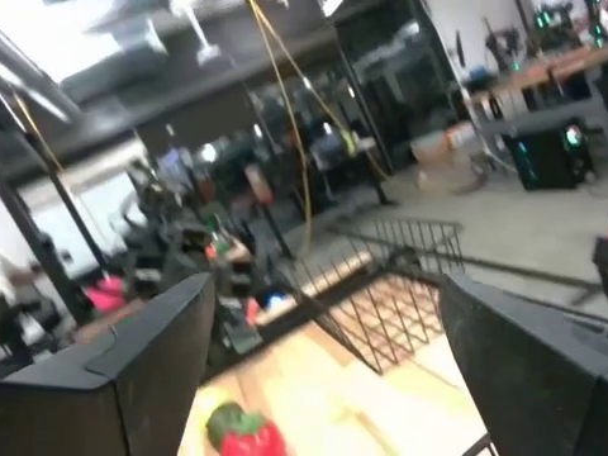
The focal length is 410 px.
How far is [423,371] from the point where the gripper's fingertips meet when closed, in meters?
0.438

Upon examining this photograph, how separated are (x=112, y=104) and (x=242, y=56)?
1427mm

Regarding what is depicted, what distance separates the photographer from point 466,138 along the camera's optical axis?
4.993 meters

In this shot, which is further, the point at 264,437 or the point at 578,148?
the point at 578,148

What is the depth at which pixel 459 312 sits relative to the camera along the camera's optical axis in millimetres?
97

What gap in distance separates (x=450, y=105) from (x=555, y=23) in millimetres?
1766

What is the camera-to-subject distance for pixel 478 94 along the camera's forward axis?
144.81 inches

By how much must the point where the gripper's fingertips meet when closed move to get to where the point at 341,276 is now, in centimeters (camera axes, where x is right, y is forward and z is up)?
(7.0, 77.4, -8.5)

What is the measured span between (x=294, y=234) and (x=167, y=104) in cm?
189.4

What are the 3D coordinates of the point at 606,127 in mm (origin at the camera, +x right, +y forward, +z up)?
(1985, 2715, 662)

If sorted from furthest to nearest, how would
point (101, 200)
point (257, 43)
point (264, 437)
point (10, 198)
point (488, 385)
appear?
point (257, 43) → point (101, 200) → point (10, 198) → point (264, 437) → point (488, 385)

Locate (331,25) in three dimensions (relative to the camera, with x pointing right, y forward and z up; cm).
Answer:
(31.1, 468.6, 230.4)

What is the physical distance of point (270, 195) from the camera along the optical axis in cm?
447.5

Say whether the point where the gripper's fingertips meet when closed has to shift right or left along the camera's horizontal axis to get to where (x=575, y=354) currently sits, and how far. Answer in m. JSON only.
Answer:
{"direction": "right", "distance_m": 0.034}

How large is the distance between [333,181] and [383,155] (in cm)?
71.3

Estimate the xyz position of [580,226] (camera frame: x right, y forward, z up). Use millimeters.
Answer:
(1588, 2376, 11)

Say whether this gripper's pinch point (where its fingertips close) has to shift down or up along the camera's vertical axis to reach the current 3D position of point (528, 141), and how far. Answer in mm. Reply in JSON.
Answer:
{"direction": "up", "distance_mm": 669}

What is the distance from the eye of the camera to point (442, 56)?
4.965m

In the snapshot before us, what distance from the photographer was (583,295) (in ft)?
5.877

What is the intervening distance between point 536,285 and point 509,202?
4.597ft

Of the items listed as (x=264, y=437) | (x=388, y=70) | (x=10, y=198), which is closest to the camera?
(x=264, y=437)

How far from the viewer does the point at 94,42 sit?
3.386m

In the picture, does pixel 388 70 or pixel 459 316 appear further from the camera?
pixel 388 70

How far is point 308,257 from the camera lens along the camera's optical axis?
13.708 feet

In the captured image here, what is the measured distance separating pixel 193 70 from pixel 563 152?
3431mm

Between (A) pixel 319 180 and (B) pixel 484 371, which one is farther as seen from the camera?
(A) pixel 319 180

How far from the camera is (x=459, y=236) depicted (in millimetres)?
3058
